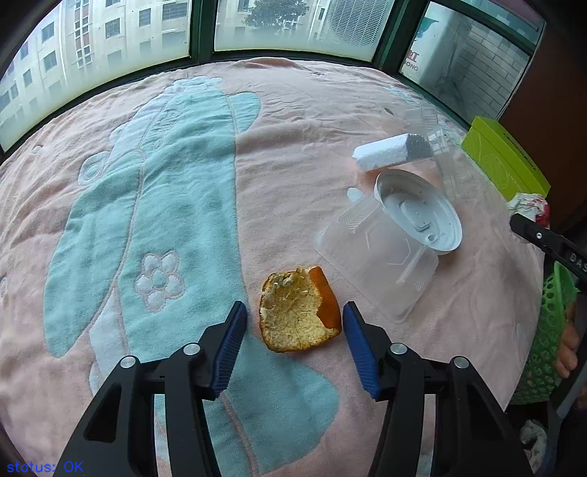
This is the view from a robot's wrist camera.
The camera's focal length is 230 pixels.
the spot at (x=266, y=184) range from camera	177 millimetres
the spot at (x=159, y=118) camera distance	214 millimetres
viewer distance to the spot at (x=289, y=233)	158 millimetres
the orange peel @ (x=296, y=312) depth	117 millimetres
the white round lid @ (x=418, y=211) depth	187 millimetres
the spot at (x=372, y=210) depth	147 millimetres
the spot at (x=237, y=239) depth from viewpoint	148 millimetres
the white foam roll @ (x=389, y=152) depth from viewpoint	162 millimetres
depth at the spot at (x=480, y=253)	188 millimetres
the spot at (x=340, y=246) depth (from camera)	144 millimetres
